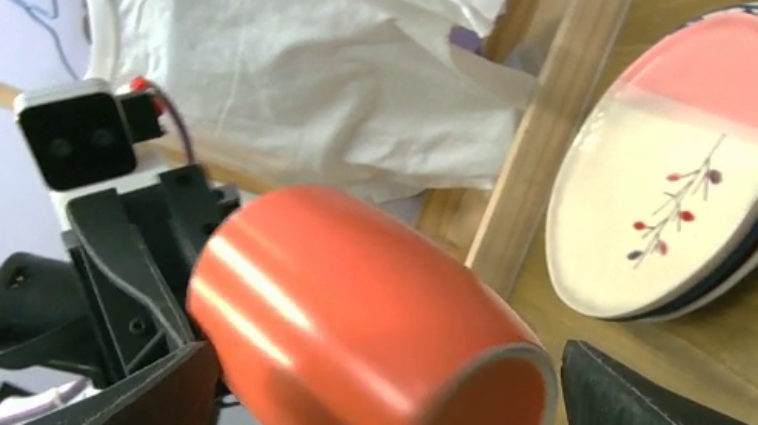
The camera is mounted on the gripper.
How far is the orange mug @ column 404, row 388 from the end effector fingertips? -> 1.6 cm.
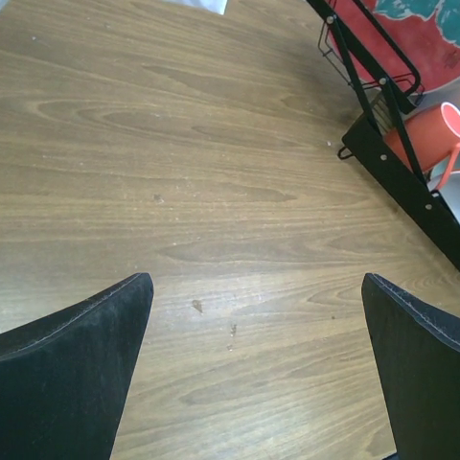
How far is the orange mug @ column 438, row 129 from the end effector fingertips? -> 43.8 cm.
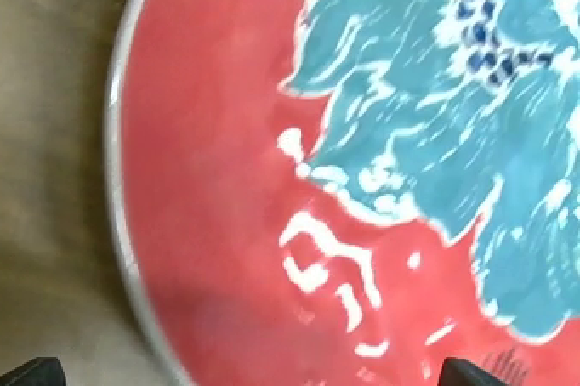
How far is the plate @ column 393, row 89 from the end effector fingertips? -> 10.4 cm.
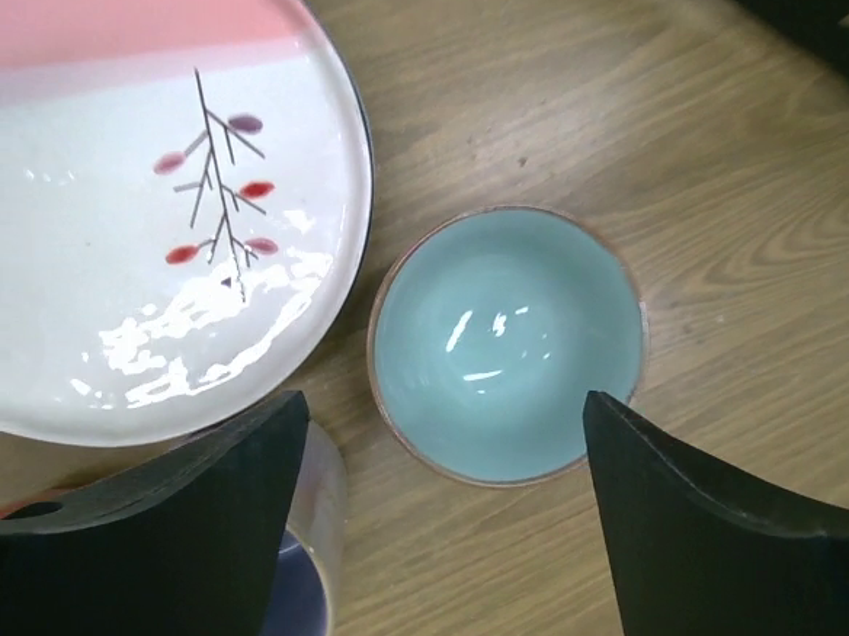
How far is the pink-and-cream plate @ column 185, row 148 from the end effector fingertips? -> 16.0 cm.
